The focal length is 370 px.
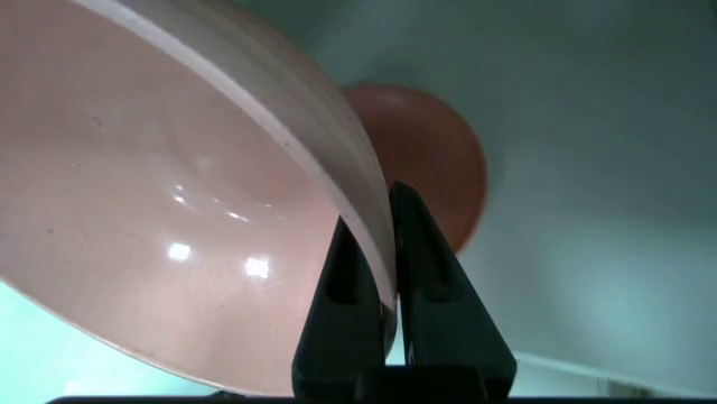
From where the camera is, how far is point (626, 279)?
0.165 meters

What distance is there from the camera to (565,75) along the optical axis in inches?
8.71

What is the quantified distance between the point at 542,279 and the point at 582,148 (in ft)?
0.254

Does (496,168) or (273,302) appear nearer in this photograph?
(273,302)

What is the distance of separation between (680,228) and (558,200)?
5.1 cm

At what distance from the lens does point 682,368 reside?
0.148 m

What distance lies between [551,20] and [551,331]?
0.201 m

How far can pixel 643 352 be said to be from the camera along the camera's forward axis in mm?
153

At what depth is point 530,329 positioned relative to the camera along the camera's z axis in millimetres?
168

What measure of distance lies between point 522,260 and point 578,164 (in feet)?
0.204

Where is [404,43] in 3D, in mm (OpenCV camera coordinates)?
(36, -122, 274)

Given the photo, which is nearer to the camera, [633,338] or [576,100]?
[633,338]

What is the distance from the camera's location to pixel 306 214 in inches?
5.75

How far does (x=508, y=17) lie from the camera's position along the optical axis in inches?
10.05

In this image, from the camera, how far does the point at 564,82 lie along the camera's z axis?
0.719 ft

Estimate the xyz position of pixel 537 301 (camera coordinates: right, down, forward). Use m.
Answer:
(0.085, 0.045, 0.172)

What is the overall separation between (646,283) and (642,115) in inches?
3.67

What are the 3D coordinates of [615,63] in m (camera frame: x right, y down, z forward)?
(0.153, -0.084, 0.215)

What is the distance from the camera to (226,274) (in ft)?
0.527

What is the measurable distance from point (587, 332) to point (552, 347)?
1.6 centimetres
